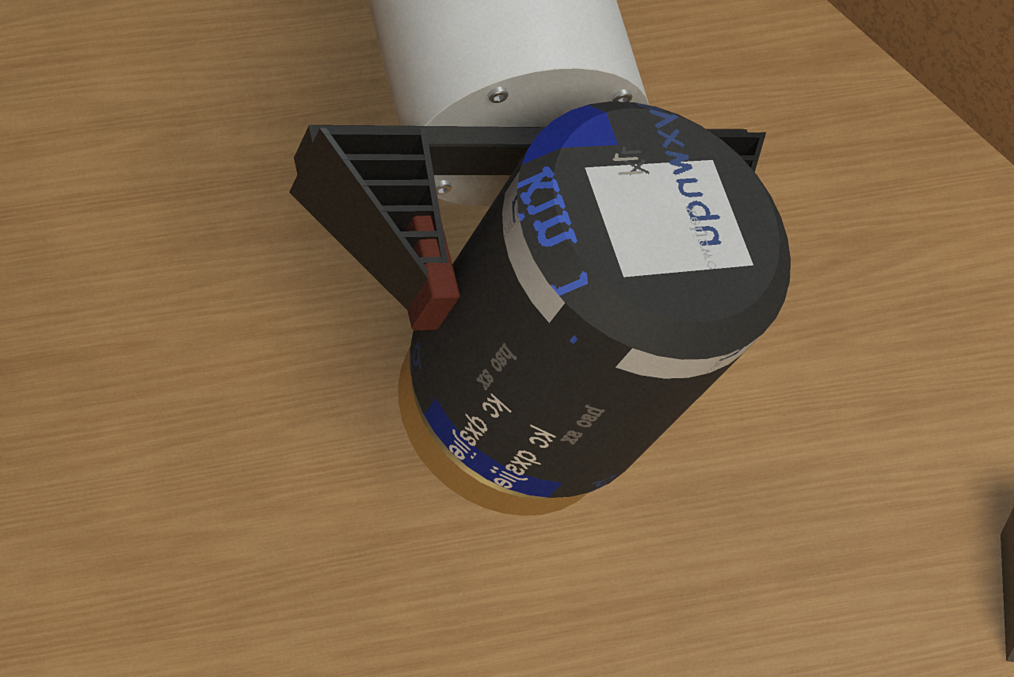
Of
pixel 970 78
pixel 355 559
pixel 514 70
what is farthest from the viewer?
pixel 970 78

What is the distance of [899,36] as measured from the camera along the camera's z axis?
2.314 ft

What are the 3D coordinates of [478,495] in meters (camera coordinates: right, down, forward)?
(-0.007, 0.040, 0.452)

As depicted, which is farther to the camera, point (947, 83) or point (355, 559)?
point (947, 83)

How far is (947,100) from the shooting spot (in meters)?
0.70

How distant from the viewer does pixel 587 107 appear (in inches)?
15.94

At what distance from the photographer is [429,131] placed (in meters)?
0.43

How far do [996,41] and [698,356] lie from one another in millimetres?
327

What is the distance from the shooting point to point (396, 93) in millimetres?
452

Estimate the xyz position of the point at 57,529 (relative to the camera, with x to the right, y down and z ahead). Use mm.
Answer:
(-153, 65, 608)

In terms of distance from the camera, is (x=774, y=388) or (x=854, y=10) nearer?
(x=774, y=388)

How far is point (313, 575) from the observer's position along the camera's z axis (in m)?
0.60

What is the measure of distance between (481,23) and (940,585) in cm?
27.0

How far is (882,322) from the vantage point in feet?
2.13

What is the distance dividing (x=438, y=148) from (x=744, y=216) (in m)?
0.08

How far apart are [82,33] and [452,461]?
1.189 ft

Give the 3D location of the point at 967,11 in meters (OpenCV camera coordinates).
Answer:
(0.171, -0.121, 0.661)

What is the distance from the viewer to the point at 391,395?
635 millimetres

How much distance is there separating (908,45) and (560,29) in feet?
1.02

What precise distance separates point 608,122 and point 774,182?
29.7 cm

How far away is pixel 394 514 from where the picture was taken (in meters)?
0.61

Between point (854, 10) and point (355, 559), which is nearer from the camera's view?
point (355, 559)

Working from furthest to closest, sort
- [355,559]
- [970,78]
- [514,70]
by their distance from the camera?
1. [970,78]
2. [355,559]
3. [514,70]
